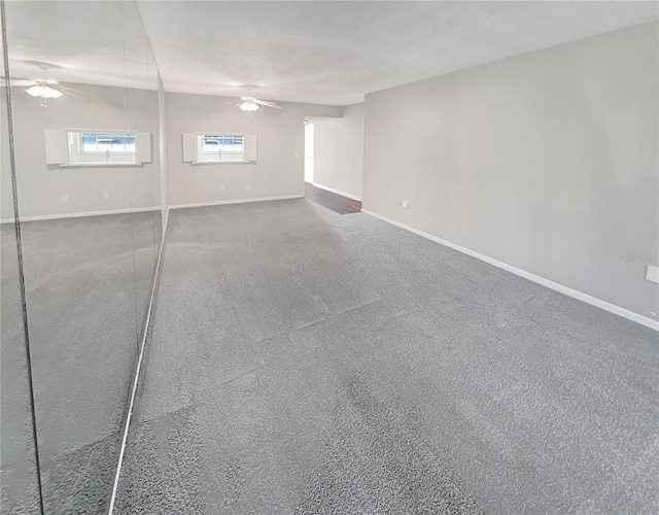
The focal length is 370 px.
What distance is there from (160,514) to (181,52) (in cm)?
432

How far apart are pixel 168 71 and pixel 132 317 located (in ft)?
14.1

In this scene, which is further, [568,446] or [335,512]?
[568,446]

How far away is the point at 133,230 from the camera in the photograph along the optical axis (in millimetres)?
2367

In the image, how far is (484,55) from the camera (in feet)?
13.5

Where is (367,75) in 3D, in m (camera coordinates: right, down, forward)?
(0.54, -2.60, 5.28)

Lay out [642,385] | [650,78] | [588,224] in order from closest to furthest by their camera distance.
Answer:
[642,385]
[650,78]
[588,224]

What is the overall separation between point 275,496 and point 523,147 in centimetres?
422

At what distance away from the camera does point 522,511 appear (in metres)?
1.52

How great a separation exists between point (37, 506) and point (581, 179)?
438 cm

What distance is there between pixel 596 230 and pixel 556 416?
226cm

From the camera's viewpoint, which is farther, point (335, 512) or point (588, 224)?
point (588, 224)

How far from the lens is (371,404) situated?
2.12 m

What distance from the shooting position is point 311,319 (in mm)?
3131

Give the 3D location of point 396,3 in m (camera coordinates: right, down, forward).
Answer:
(0.48, -1.82, 2.65)

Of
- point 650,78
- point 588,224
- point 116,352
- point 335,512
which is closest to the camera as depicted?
point 335,512

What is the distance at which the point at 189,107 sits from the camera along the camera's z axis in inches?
296

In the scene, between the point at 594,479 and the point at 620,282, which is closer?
the point at 594,479

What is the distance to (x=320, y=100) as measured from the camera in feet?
27.6

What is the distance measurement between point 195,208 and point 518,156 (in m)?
6.18

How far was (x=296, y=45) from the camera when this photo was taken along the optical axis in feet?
12.3

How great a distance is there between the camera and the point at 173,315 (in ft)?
10.3

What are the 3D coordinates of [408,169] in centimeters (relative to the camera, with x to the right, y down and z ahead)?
(133, -149, 625)
